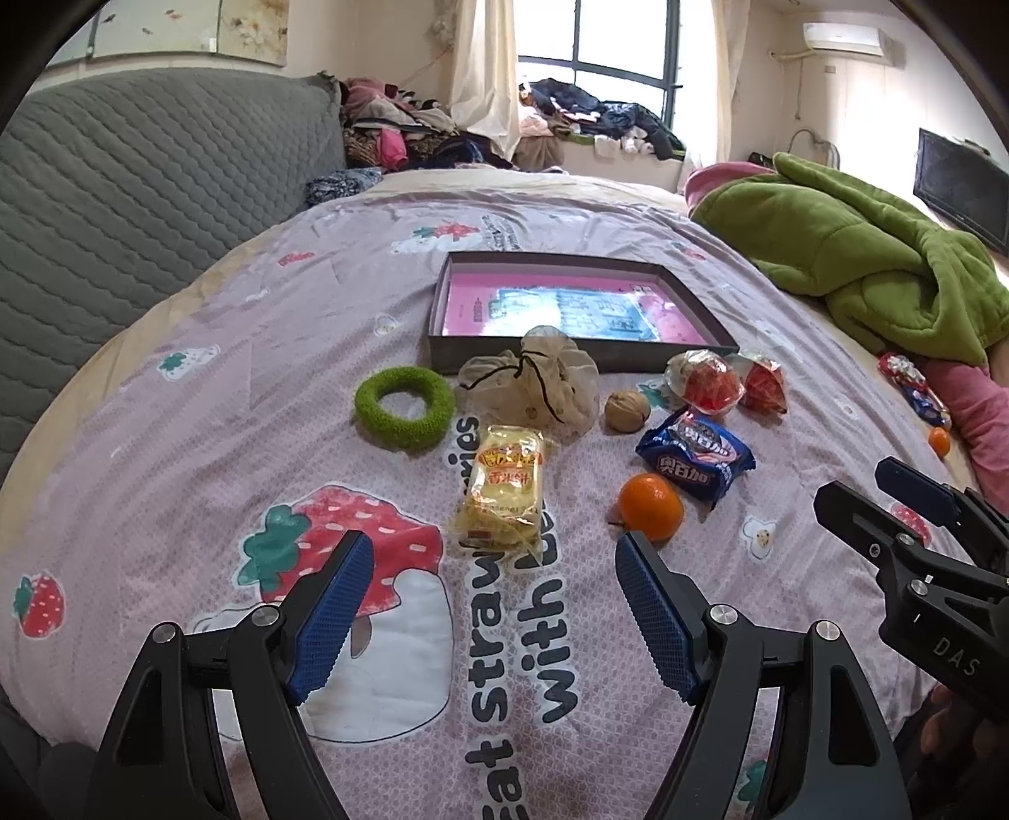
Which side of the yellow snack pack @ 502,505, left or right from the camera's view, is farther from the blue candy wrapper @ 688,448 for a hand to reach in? left
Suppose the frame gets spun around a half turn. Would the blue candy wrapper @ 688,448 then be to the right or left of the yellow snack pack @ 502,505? left
